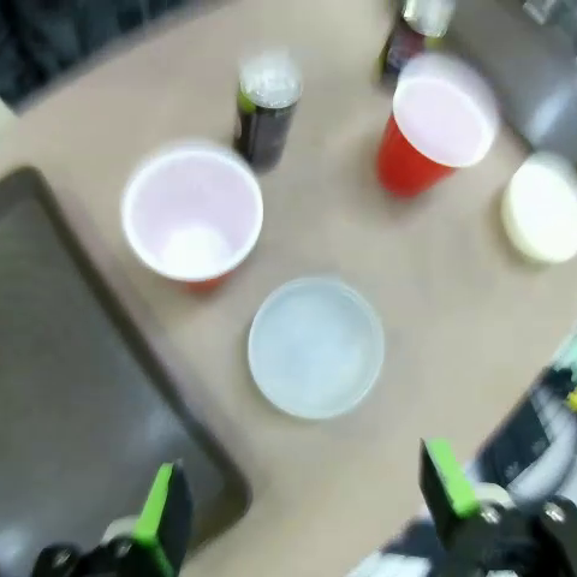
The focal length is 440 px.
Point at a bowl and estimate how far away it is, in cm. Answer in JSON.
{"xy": [317, 346], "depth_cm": 39.4}
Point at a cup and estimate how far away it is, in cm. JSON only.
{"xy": [192, 215], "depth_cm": 38.4}
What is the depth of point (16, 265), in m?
0.364
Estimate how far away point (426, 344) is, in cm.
41.7
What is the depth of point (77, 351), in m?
0.359
